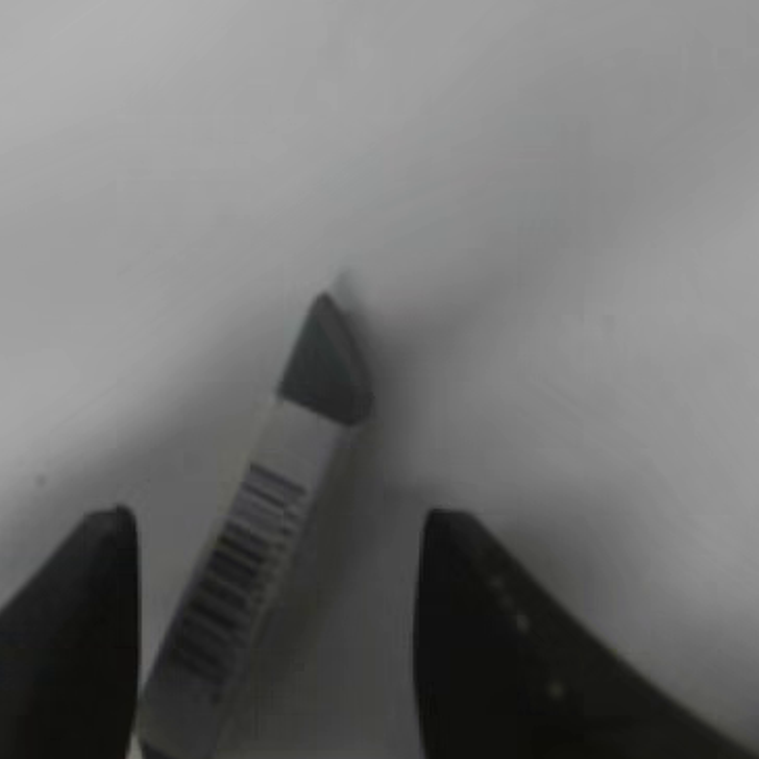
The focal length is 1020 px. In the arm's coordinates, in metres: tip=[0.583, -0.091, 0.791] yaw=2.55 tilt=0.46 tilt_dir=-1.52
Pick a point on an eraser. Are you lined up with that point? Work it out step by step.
Eraser: at (255, 568)
Spot straight below the gripper: (276, 611)
Offset right in the image ≈ -0.003 m
Offset up in the image ≈ 0.004 m
Image right, in the arm's axes = (cos(yaw), sin(yaw)) = (cos(2.55), sin(2.55)) = (-0.830, 0.558)
Image up, in the arm's axes = (-sin(yaw), cos(yaw)) = (-0.558, -0.830)
Move = offset right · image right + offset up · image up = -0.003 · (-0.830, 0.558) + 0.004 · (-0.558, -0.830) = (0.000, -0.005) m
New position = tip + move = (0.583, -0.091) + (0.000, -0.005) = (0.583, -0.096) m
Distance to move = √(0.000² + (-0.005)²) = 0.005 m
Lined up (within 0.02 m)? 0.005 < 0.02, so yes
